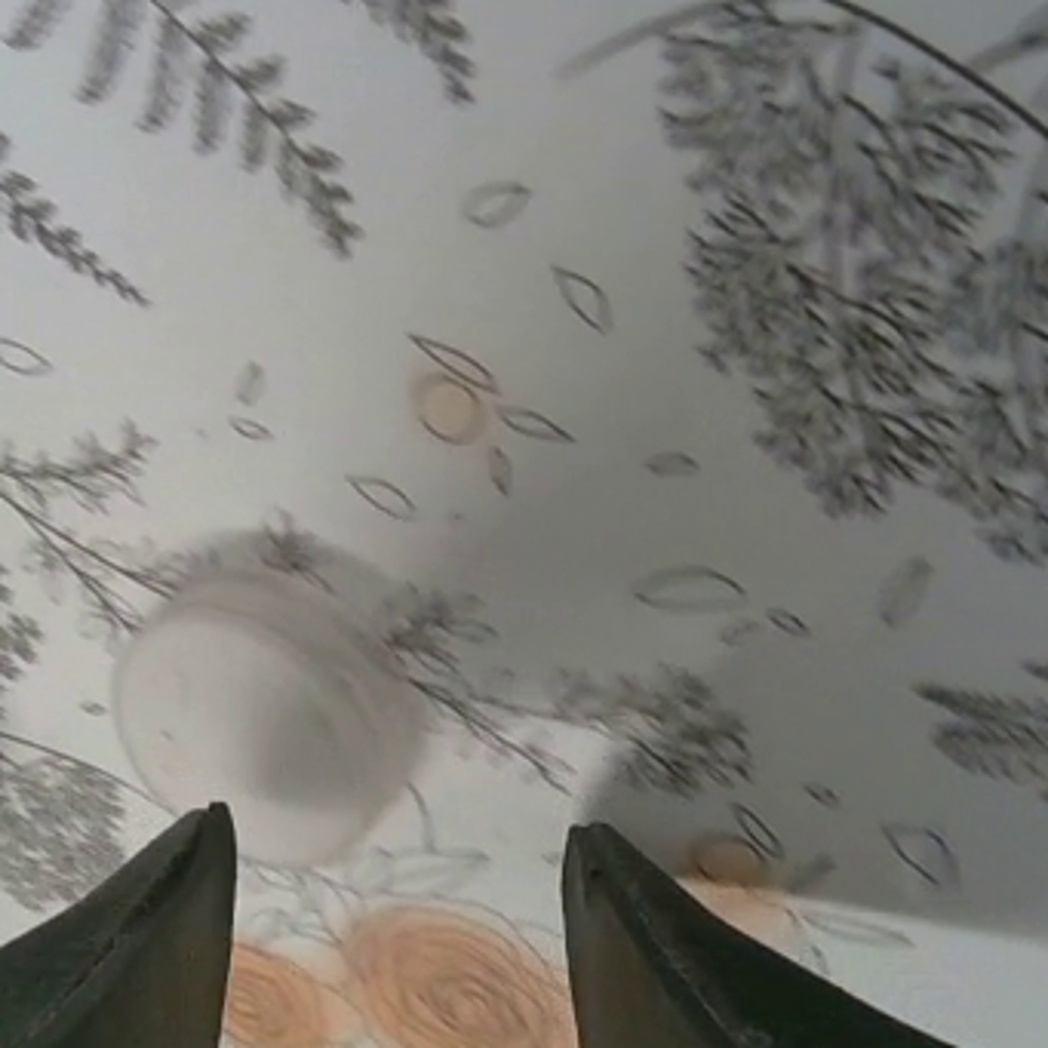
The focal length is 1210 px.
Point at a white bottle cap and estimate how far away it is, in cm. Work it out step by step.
Location: (259, 705)
Endpoints: (151, 618), (377, 817)
Size in the image = √((377 - 151)² + (817 - 618)²) = 301 px
Actual size ≈ 3.9 cm
Distance from the camera = focal length · actual size / size in the image = 1210 · 3.9 / 301 = 15.7 cm
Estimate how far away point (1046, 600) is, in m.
0.111
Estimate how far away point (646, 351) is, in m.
0.115
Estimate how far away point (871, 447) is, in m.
0.111
